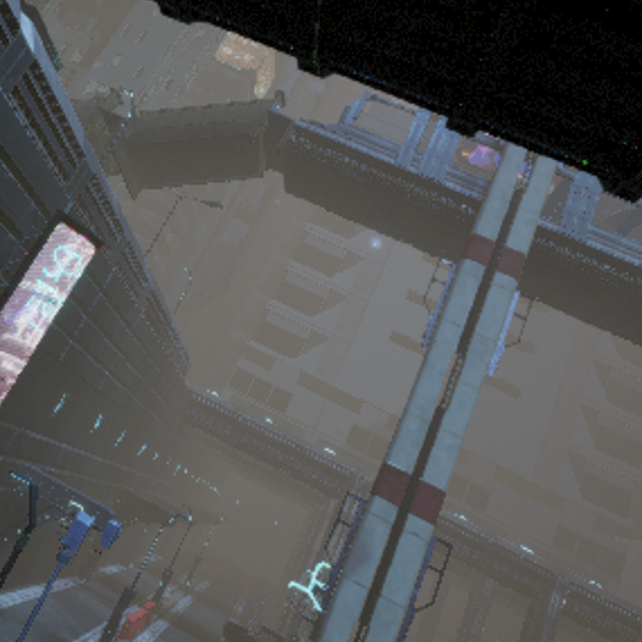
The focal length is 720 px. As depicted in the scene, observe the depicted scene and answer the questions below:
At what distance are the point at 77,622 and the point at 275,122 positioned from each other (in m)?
22.8

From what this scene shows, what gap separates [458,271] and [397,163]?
17.1 feet

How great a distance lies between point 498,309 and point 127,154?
54.6ft

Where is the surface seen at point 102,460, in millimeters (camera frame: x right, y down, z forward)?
(-10725, 6390, 36503)

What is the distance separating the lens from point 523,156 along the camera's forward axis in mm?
28656

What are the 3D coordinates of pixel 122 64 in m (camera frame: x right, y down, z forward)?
(-15.84, -20.52, 53.70)

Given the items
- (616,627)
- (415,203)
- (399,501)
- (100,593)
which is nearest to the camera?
(399,501)

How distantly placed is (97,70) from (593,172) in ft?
180

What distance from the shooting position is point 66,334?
24.6 m

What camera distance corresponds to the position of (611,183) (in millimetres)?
5621

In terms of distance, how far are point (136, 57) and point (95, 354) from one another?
34.8 m

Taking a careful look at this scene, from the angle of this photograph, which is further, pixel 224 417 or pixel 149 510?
pixel 224 417

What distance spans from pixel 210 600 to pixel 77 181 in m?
48.0

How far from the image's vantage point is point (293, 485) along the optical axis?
66.3 m

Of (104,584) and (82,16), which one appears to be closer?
(104,584)

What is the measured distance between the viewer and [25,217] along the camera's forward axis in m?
17.5

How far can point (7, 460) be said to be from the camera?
2438 cm

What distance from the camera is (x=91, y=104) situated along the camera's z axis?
29885 mm

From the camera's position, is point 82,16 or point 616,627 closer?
point 616,627

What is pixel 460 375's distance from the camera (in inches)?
1039

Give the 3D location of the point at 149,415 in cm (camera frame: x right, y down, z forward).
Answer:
(-982, 494, 4221)

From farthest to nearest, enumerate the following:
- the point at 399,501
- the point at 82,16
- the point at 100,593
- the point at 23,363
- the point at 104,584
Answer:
the point at 82,16
the point at 104,584
the point at 100,593
the point at 399,501
the point at 23,363

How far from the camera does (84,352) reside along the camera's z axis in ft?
87.5
